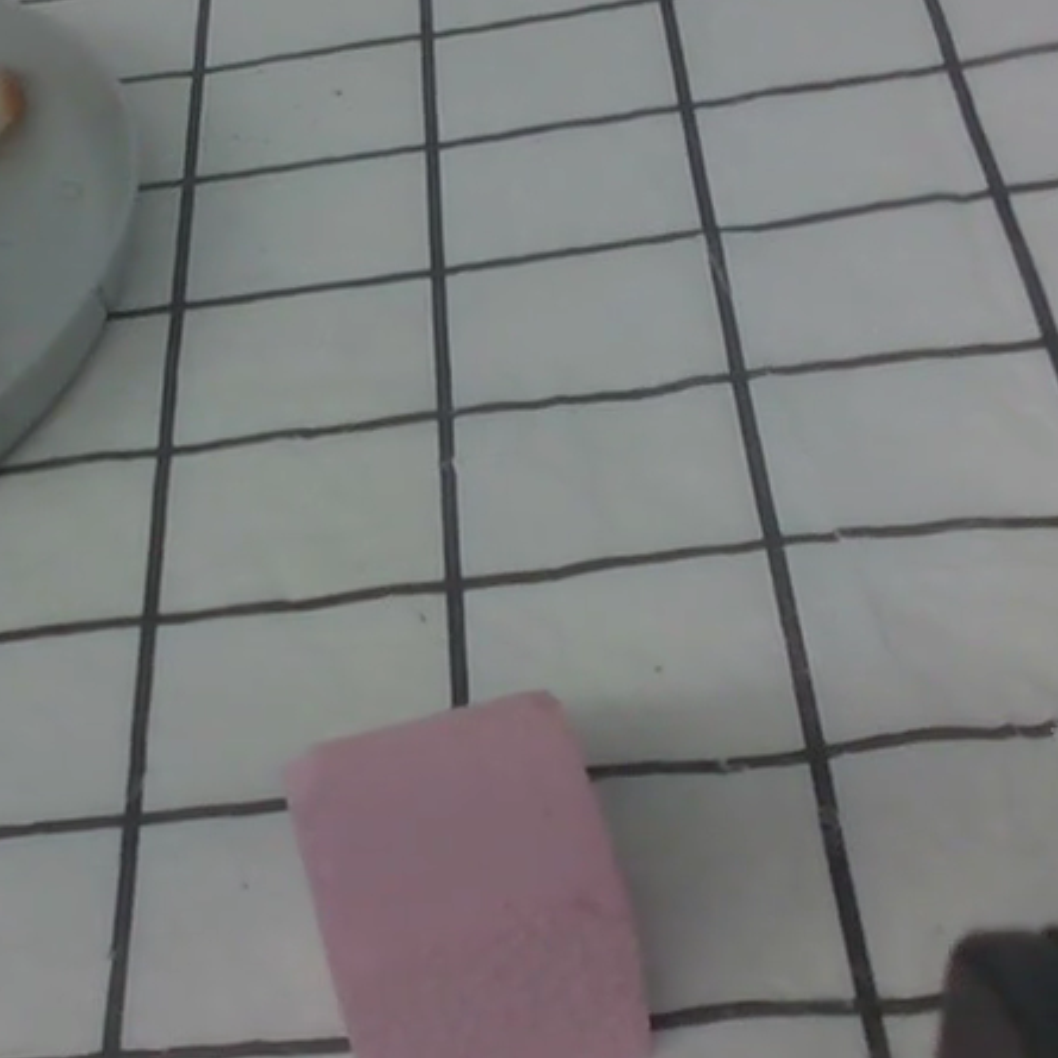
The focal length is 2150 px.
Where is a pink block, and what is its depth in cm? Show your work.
Location: (471, 904)
Opposite edges: (324, 947), (621, 870)
Span in pixels = √((621 - 324)² + (947 - 870)²) = 307 px
Real span ≈ 3.5 cm
Distance from the camera = focal length · real span / span in pixels = 2150 · 3.5 / 307 = 24.5 cm
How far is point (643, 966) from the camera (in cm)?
27.8
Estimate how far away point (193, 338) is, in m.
0.390
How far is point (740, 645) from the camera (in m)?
0.312
